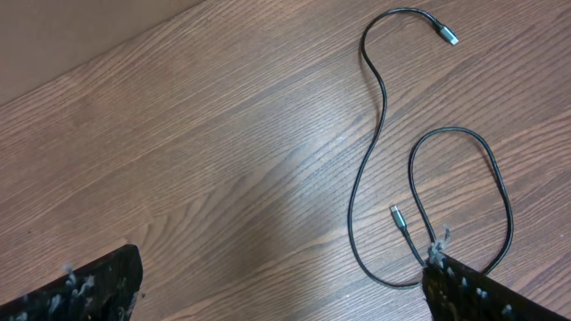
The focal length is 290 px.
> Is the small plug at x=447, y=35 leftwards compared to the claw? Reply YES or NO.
NO.
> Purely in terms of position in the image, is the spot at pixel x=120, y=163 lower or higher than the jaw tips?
Higher.
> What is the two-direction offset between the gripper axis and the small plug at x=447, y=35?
8.7 in to the right; 2.1 in up.
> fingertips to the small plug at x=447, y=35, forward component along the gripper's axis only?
Around 14.2 in.
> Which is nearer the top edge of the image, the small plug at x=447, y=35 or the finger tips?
The small plug at x=447, y=35.
